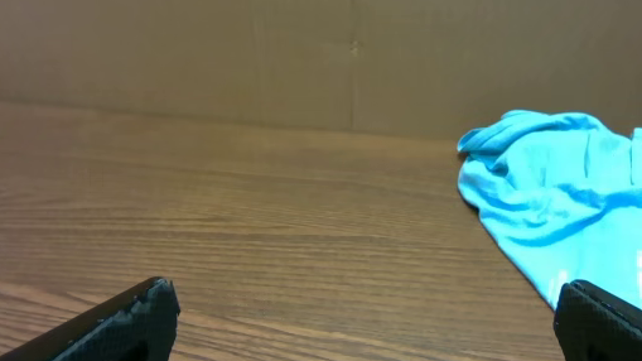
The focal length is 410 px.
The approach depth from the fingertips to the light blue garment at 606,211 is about 26 centimeters.
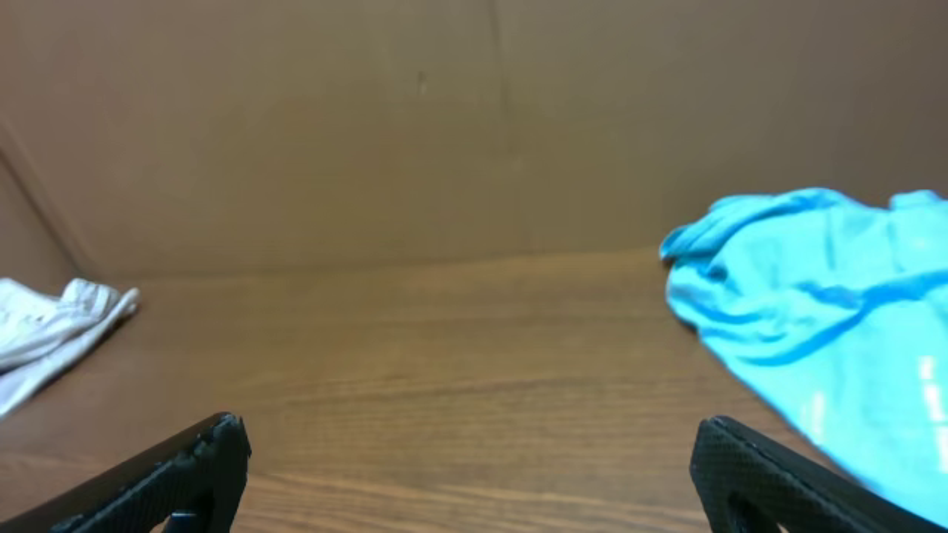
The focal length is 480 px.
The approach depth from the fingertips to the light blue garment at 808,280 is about 29 centimeters.
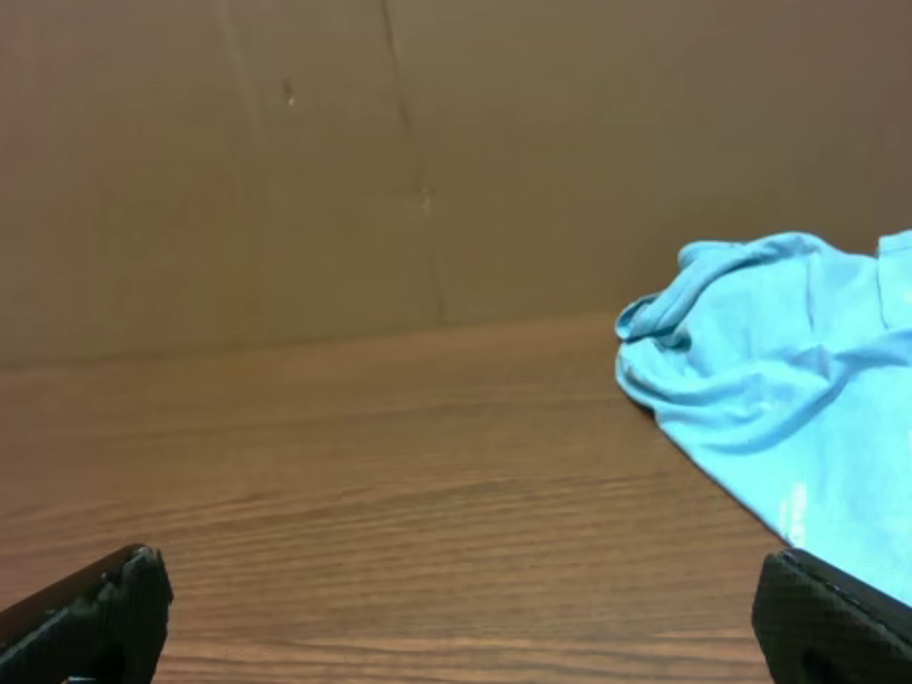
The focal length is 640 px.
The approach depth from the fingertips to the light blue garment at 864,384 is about 26 centimeters.
